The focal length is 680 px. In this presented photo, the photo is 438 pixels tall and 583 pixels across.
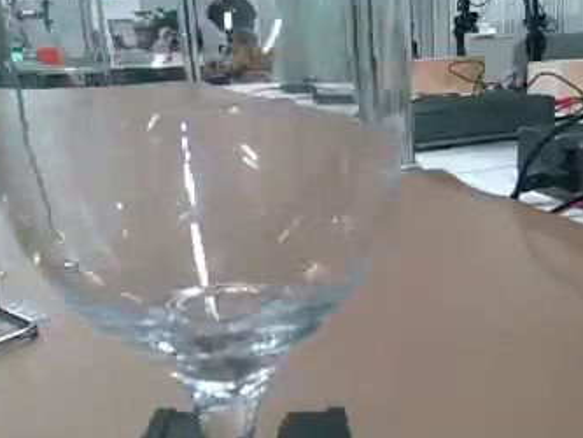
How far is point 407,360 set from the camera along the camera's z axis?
1.104ft

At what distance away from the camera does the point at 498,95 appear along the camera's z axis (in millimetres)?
985

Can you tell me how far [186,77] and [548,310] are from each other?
0.329 metres

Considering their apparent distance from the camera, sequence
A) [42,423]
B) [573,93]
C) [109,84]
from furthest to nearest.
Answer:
[573,93] > [42,423] > [109,84]

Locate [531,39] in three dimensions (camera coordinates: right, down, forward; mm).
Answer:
(553, -413, 1565)

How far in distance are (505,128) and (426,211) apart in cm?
43.1

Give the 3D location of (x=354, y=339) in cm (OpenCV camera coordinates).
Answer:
(3.4, 6.5, 36.3)

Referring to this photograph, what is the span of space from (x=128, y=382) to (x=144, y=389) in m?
0.013

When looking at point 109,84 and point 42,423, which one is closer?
point 109,84

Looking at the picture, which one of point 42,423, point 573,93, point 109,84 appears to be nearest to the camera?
point 109,84

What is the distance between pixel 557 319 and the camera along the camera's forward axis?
0.371 meters

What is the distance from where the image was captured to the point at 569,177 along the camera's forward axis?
0.627m

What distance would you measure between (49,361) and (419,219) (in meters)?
0.340

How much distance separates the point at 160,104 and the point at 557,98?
1.105 m

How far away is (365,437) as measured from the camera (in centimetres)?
27.3

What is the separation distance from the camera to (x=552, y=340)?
34.5cm

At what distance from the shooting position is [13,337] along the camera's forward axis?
0.386 metres

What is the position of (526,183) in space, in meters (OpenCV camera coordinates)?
(0.229, -0.035, 0.661)

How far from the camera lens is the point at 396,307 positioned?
40.3 centimetres

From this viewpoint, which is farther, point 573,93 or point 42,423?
point 573,93

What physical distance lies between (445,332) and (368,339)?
4.3cm

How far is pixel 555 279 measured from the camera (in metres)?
0.430
